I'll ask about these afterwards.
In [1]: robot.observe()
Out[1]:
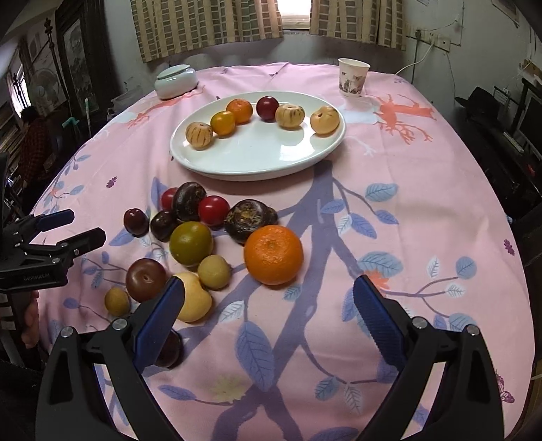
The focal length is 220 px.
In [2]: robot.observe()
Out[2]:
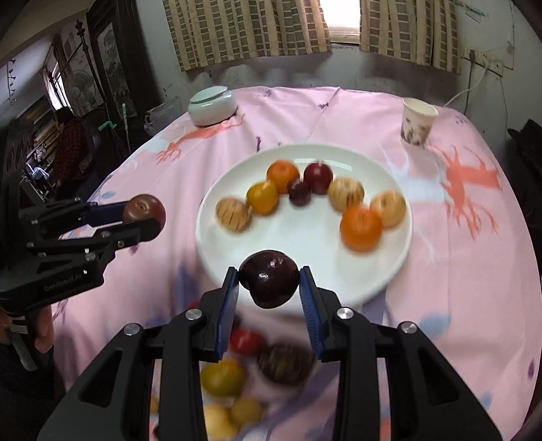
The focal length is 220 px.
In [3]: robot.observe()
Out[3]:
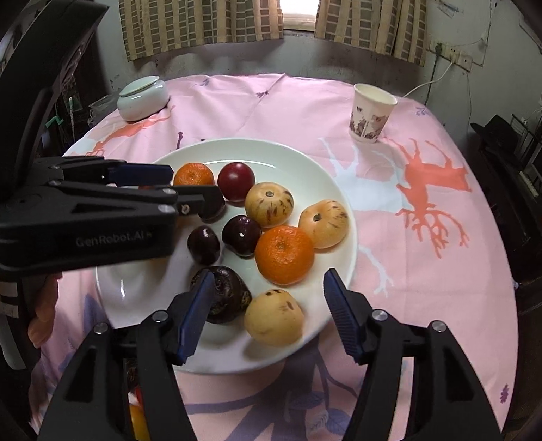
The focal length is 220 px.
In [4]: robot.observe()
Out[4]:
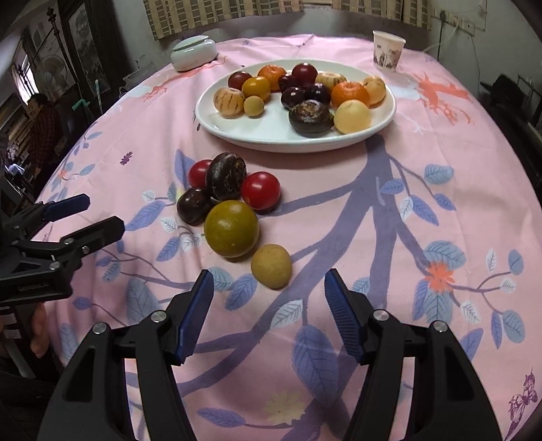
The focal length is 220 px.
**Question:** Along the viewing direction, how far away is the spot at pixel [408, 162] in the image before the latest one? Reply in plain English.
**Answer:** It's about 10.5 inches away.

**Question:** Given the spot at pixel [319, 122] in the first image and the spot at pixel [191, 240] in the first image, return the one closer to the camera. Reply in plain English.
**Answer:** The spot at pixel [191, 240] in the first image is nearer.

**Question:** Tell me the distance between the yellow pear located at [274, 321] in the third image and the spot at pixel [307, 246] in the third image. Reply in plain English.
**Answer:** 2.4 inches or so.

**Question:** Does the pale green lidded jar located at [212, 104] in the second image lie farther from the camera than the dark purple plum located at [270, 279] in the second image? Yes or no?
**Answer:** Yes.

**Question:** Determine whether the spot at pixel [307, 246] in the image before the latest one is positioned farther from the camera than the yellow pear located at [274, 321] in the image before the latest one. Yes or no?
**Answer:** Yes.

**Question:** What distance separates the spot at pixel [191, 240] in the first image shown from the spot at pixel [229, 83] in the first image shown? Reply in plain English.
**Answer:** About 20.9 inches.

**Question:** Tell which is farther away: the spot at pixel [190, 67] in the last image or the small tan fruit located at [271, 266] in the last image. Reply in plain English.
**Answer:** The spot at pixel [190, 67] in the last image sits farther back.

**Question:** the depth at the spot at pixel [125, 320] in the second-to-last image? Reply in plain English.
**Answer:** Its depth is about 5.3 inches.

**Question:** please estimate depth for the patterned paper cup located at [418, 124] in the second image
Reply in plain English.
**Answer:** Approximately 11.2 inches.

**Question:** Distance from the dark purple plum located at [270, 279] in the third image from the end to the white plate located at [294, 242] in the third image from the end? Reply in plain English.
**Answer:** Best guess: 5.5 inches.

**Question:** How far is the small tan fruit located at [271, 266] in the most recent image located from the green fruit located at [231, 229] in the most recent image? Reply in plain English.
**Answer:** Just about 1.4 inches.

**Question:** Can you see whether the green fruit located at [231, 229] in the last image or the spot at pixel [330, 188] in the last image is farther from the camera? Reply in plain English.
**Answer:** The farther one is the spot at pixel [330, 188] in the last image.

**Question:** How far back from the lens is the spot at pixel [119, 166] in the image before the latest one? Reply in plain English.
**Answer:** The camera is 5.1 inches from the spot at pixel [119, 166] in the image before the latest one.

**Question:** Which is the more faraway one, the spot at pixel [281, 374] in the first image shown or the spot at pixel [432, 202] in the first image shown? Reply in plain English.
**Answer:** Looks like the spot at pixel [432, 202] in the first image shown.

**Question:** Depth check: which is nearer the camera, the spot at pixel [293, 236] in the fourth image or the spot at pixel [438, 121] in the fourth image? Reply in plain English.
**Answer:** the spot at pixel [293, 236] in the fourth image

